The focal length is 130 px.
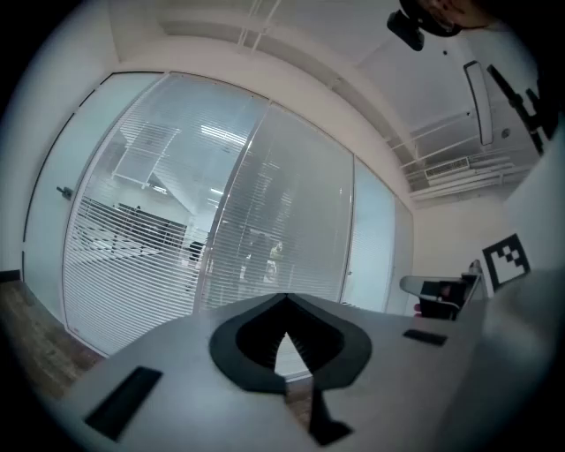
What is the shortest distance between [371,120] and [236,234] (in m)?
2.895

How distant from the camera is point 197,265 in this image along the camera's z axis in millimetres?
670

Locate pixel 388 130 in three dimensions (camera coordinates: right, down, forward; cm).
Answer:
(197.9, -181.0, 178.8)

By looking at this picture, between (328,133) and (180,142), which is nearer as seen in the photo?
(180,142)

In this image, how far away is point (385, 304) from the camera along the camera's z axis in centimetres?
148.8

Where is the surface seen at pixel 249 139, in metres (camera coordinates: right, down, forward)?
(-0.256, -0.654, 0.878)

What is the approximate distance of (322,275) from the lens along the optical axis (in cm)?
103.5

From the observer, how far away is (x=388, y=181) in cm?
174.7

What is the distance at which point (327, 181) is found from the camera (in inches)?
45.56

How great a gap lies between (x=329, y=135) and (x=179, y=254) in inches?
67.72

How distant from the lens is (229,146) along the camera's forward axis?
2.668 ft

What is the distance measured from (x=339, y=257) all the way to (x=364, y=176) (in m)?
1.083

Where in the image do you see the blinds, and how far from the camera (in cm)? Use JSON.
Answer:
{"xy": [291, 230], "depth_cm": 96.0}

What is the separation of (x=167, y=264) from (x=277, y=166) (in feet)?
3.209

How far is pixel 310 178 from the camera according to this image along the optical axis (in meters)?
1.079

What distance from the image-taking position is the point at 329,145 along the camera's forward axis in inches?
48.96

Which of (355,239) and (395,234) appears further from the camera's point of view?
(395,234)

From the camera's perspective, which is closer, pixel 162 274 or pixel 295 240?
pixel 162 274
